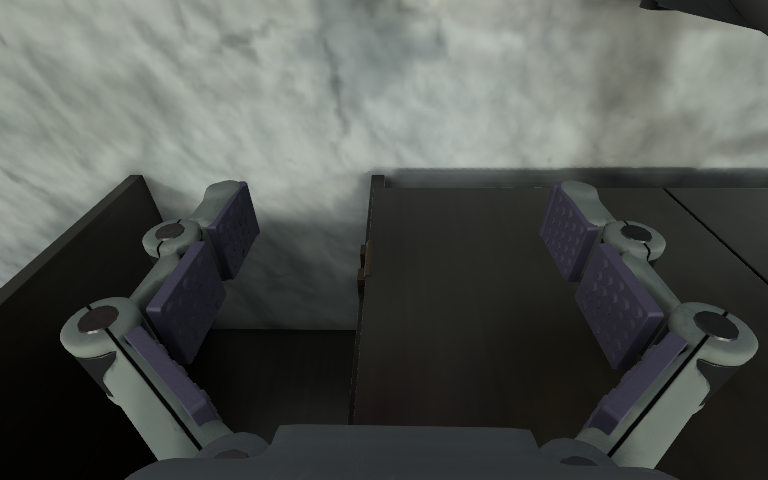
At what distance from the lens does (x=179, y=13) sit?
0.411 m

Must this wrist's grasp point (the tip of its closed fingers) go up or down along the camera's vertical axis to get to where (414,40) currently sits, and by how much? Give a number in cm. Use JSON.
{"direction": "up", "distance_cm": 21.0}

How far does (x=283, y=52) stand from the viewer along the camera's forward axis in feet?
1.420

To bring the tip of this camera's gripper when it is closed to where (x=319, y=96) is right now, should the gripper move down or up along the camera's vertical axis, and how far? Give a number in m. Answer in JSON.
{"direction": "up", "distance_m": 0.163}

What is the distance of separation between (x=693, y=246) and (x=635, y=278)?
362mm

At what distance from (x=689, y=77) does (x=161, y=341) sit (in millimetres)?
577

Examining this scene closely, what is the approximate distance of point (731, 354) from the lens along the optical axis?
0.245ft

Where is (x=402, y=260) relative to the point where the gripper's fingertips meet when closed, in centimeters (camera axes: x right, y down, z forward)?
(1.2, 3.2, 21.5)

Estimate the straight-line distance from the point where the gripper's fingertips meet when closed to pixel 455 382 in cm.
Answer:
16.5

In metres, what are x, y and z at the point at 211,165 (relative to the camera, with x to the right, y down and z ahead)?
(-0.239, -0.103, 0.523)

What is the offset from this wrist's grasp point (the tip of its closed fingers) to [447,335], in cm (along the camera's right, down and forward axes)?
(4.3, 8.5, 14.7)

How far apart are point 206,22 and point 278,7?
0.273 feet

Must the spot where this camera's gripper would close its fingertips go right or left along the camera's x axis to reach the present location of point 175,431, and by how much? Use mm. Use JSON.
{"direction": "left", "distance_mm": 43}

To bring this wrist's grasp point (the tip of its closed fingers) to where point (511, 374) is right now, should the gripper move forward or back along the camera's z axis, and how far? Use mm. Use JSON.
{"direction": "forward", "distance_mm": 120}

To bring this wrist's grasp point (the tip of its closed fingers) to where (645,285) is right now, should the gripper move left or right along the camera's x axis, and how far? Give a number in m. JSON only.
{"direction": "right", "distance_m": 0.059}

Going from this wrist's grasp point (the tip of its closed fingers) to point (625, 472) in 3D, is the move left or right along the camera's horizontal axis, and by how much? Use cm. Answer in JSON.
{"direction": "right", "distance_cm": 2.5}

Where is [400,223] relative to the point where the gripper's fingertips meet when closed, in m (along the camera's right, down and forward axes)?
(0.012, -0.005, 0.262)

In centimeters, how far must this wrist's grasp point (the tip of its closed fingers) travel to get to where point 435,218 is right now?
27.3

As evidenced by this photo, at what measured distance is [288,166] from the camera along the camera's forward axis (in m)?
0.522

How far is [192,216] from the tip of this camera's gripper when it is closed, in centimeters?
6.8
